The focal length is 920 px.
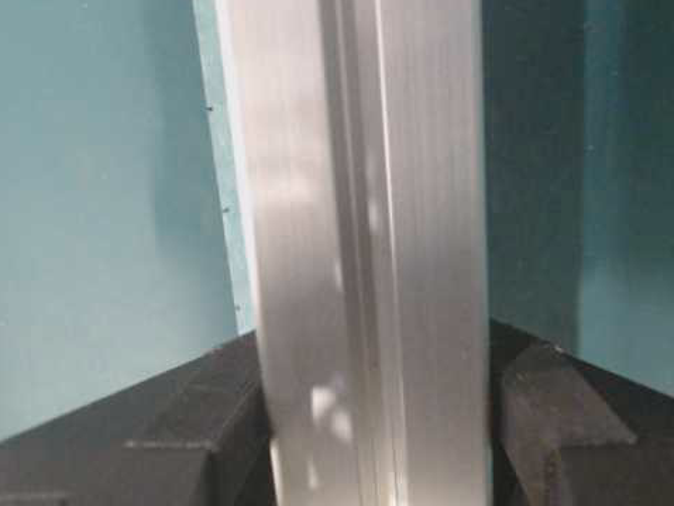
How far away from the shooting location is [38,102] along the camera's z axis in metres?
0.167

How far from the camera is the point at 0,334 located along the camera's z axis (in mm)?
184

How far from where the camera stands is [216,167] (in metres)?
0.169

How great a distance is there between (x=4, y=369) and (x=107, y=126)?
0.184 ft

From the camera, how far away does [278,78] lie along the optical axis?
10.4 cm

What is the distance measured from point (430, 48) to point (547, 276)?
7.9cm

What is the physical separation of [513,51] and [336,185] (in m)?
0.065

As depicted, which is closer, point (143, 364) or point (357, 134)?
point (357, 134)

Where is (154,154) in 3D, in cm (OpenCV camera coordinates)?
(-3.3, -1.8, 16.9)

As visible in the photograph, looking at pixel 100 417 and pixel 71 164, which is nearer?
pixel 100 417

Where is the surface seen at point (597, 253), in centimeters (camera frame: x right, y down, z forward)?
(4.9, 0.0, 17.0)

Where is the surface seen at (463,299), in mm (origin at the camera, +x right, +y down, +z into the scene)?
(15, 6, 110)

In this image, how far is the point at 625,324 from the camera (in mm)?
174

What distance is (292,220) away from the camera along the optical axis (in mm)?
108

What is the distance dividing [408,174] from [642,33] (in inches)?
2.83

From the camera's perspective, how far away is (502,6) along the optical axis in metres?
0.156

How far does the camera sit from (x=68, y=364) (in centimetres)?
18.5

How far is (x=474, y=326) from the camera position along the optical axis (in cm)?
11.1

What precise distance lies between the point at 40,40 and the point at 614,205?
0.106 m

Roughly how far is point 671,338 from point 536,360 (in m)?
0.070

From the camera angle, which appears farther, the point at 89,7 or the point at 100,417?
the point at 89,7
